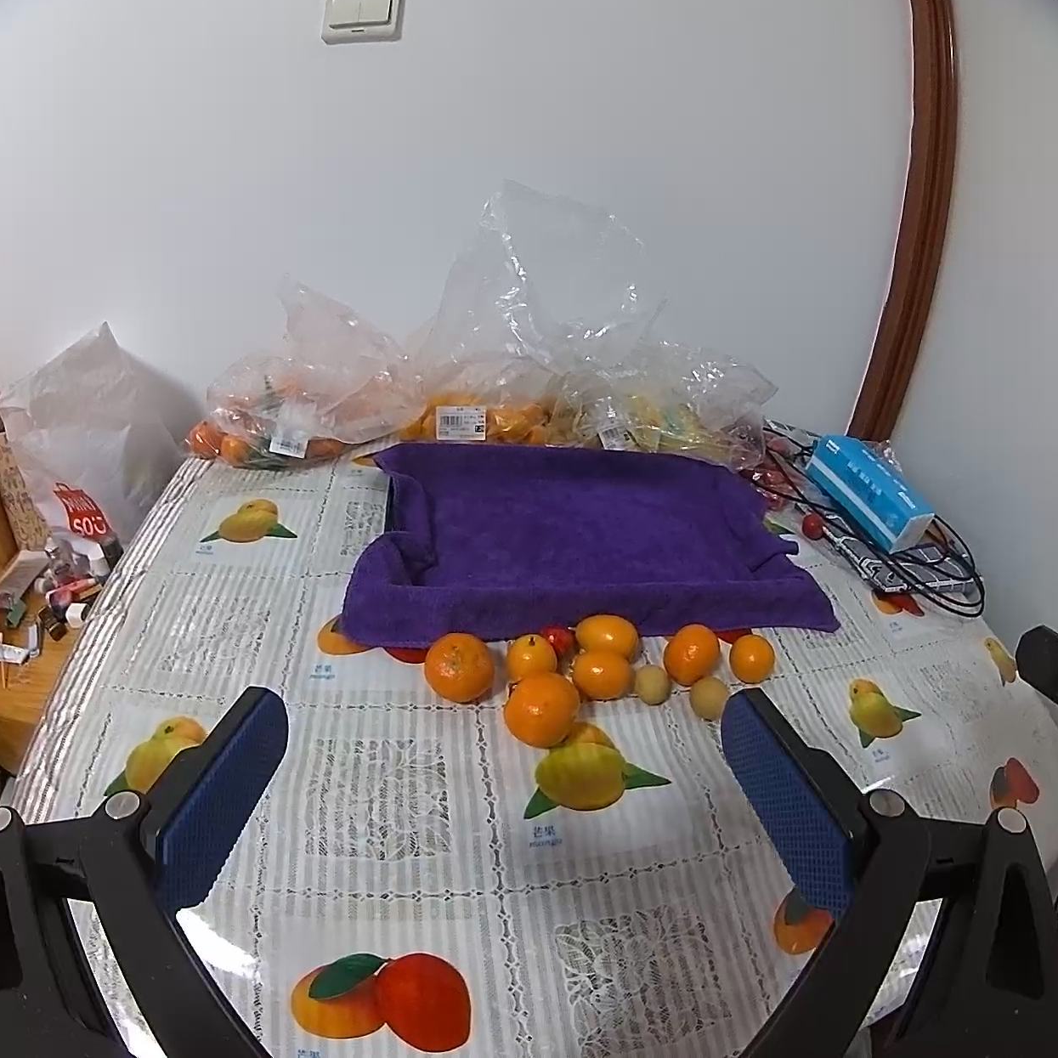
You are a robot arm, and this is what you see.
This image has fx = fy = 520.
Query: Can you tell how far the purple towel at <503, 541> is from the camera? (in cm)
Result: 44
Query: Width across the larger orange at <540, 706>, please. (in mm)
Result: 39
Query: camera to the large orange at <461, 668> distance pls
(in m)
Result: 0.30
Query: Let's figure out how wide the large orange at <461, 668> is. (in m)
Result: 0.04
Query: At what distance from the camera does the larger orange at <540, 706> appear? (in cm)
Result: 28
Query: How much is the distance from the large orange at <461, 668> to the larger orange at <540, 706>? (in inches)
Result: 2
